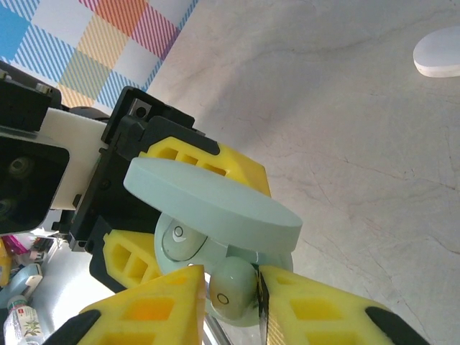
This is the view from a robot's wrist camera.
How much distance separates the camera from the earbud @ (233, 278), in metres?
roughly 0.08 m
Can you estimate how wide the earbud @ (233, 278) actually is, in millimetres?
roughly 14 mm
